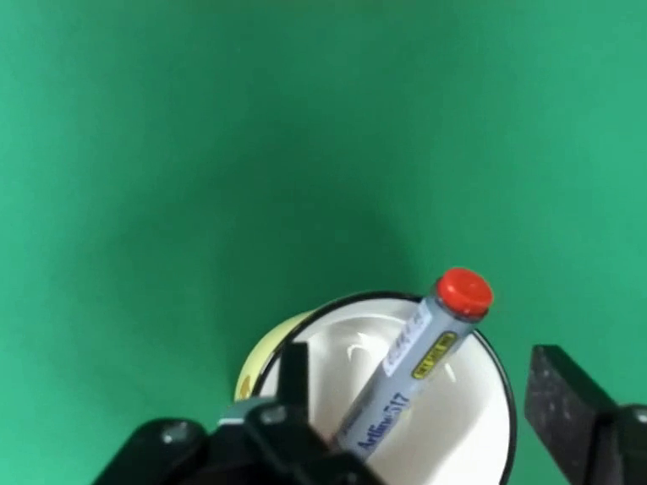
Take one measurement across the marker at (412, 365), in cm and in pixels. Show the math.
Physical size ≈ 1.5 cm
Edges: (390, 347), (429, 379)
Apparent size = √((429 − 390)² + (379 − 347)²) = 50 px
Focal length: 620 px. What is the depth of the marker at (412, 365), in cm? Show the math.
Depth = focal length × physical size ÷ apparent size = 620 × 1.5 ÷ 50 = 18.6 cm
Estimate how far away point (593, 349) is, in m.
0.326
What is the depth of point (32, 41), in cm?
26.4
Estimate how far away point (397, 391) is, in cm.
19.2
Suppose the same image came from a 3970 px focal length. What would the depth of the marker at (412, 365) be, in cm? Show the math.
Depth = focal length × physical size ÷ apparent size = 3970 × 1.5 ÷ 50 = 119.1 cm
